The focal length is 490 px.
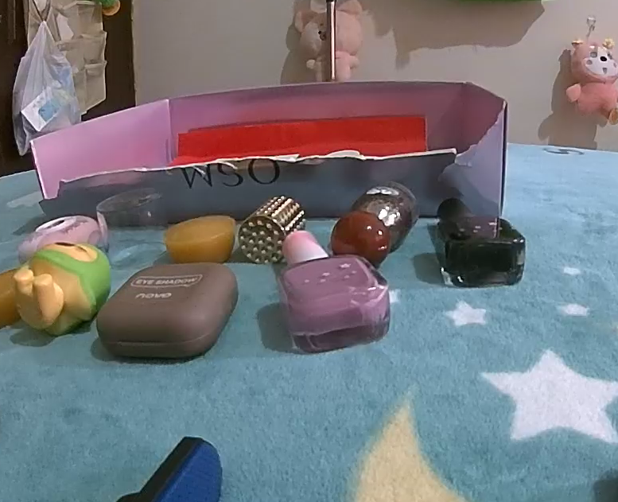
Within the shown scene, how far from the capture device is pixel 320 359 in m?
0.156

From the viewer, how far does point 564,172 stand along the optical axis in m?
0.369

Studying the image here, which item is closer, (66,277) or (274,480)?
(274,480)

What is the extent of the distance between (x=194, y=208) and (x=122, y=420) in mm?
174

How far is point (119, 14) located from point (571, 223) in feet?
5.033

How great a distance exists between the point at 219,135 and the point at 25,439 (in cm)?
39.6

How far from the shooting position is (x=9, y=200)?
0.483m

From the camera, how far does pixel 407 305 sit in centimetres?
18.2

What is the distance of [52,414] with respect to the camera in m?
0.140

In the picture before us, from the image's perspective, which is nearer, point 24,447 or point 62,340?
point 24,447

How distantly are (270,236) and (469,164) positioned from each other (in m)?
0.114

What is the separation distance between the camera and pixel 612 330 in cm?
14.8

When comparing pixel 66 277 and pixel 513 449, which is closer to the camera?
pixel 513 449

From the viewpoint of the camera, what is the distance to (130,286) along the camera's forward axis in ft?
0.589

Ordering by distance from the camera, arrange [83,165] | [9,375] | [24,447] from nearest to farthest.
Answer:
[24,447] → [9,375] → [83,165]

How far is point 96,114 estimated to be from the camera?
4.359 ft

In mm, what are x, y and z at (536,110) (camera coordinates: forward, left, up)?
(1275, -640, 430)

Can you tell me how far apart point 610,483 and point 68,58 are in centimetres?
136.4

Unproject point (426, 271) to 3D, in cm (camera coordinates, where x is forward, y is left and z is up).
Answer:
(20.8, -5.1, -0.9)

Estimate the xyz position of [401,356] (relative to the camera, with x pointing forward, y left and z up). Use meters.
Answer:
(0.151, -0.029, -0.034)

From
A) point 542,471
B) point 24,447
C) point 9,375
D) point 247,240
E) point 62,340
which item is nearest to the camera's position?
point 542,471

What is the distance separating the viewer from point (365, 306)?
158mm
